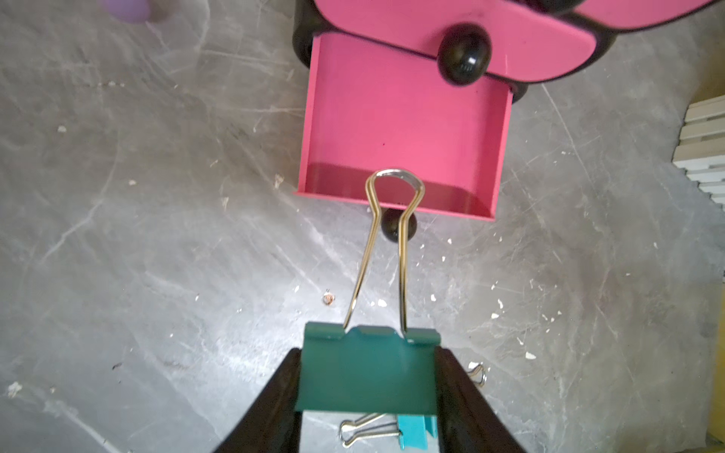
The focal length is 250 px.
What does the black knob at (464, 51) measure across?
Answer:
1.1 inches
